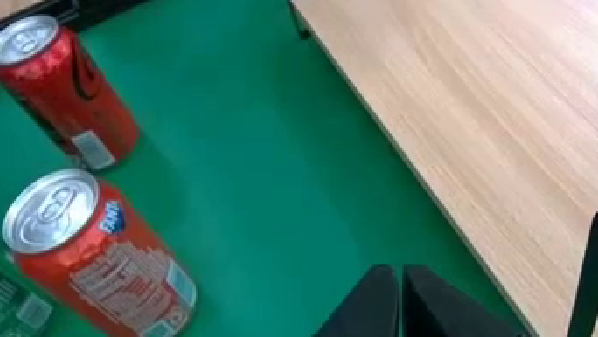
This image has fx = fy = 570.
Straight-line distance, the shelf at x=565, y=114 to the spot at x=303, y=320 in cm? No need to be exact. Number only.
21

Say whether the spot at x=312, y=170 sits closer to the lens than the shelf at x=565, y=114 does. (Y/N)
N

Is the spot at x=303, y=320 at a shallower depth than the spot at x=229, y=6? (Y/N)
Y

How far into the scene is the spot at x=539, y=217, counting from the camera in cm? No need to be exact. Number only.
31

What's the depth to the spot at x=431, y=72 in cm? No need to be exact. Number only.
41

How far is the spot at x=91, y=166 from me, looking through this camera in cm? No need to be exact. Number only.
50

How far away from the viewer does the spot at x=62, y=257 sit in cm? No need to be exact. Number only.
30

